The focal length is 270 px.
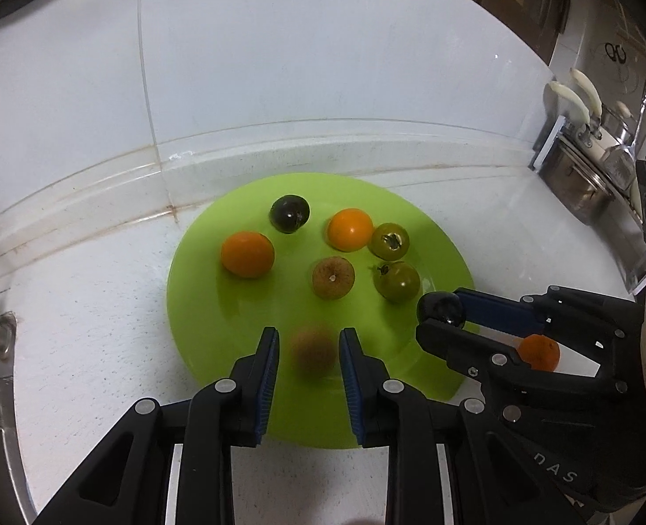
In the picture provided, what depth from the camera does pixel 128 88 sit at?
0.127 meters

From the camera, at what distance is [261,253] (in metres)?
0.167

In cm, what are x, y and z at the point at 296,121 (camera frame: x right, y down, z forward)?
(-2.3, -12.8, 22.3)

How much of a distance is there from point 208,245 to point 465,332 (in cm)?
16.5

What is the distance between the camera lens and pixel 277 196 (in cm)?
21.9

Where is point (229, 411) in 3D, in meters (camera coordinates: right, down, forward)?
(-0.027, 0.044, 0.068)

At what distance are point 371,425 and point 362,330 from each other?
103mm

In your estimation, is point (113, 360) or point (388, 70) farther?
point (388, 70)

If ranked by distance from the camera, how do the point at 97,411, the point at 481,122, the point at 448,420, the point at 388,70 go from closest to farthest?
the point at 448,420
the point at 97,411
the point at 388,70
the point at 481,122

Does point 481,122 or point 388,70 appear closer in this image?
point 388,70

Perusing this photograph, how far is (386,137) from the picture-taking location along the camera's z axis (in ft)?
0.883

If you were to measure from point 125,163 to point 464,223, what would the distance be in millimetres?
337

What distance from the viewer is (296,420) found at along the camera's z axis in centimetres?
11.9

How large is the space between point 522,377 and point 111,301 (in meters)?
0.241

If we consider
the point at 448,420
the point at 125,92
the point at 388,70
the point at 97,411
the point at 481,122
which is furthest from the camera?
the point at 481,122

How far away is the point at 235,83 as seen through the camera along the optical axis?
0.169 metres

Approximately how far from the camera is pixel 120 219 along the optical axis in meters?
0.190

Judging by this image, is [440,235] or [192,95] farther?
[440,235]

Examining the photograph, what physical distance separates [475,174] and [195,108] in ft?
1.257

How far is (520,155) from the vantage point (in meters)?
0.427

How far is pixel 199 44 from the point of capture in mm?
130

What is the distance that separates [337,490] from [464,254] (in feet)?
0.736

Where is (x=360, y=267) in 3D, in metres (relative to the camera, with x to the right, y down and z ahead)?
(0.028, 0.003, 0.199)
